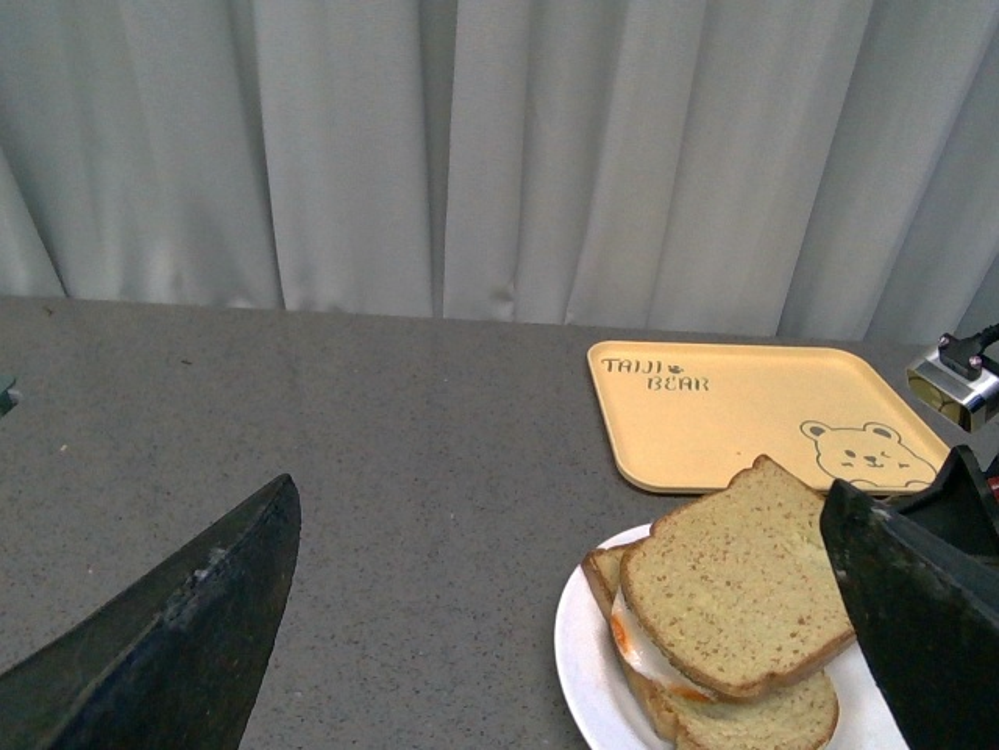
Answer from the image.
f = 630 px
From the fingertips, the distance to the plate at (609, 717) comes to 0.273 meters.
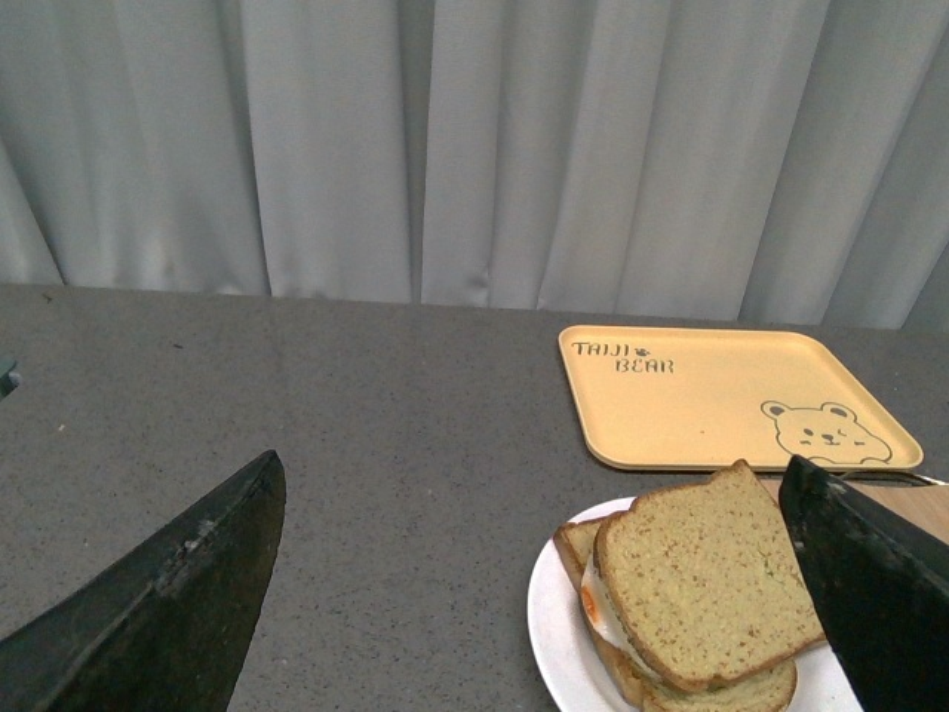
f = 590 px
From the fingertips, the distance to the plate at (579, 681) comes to 0.276 meters.
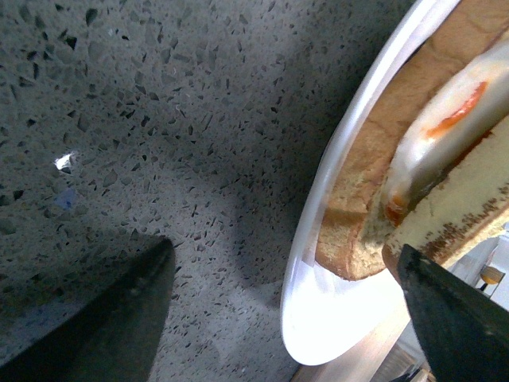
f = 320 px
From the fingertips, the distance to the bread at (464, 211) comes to 0.057 meters.
